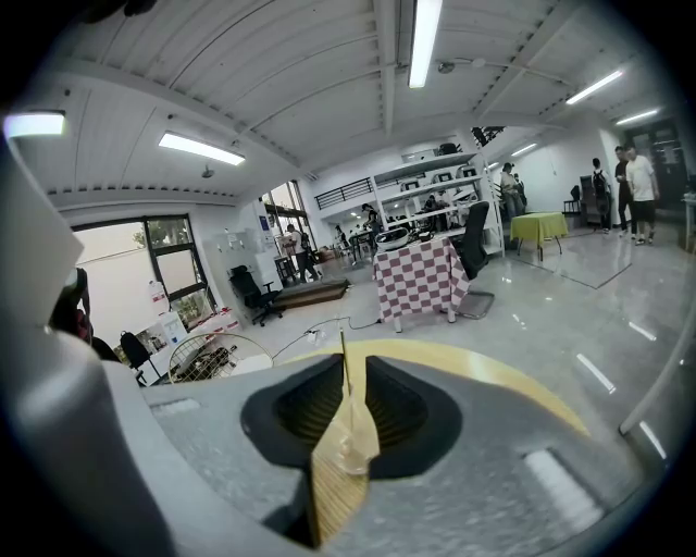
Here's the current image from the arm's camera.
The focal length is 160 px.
Between the surface at [314, 223] and the surface at [224, 345], the greater distance from the camera belongs to the surface at [314, 223].
The surface at [263, 155] has a depth from the camera of 240 cm.
Looking through the camera, the surface at [469, 139] is about 231 cm away.
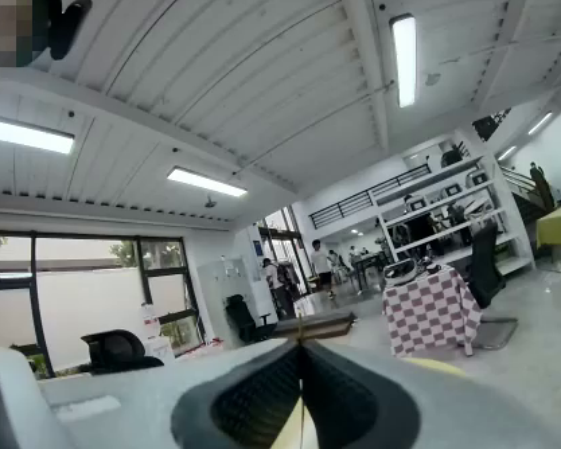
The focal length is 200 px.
Between the surface at [261, 270] and the checked cloth at [433, 305], the greater distance from the camera belongs to the surface at [261, 270].
The surface at [384, 145] has a depth from the camera of 322 cm.
Looking through the camera, the surface at [109, 210] is about 284 cm away.
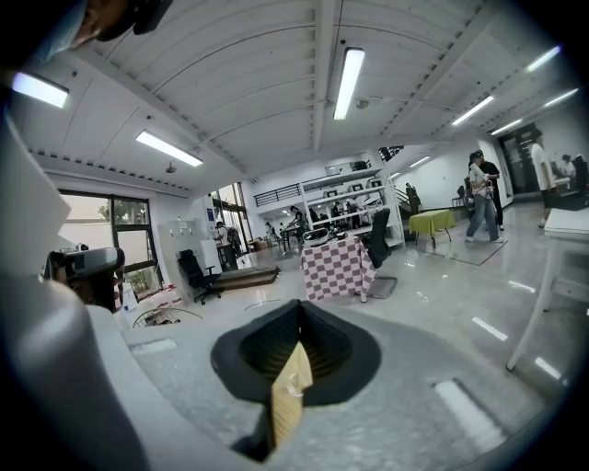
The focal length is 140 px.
Between the checkered cloth at [338, 268] and the surface at [280, 273], the greater distance from the camera belongs to the surface at [280, 273].
The surface at [375, 257] has a depth from the camera of 135 cm.
Looking through the camera, the surface at [191, 124] is about 151 cm away.
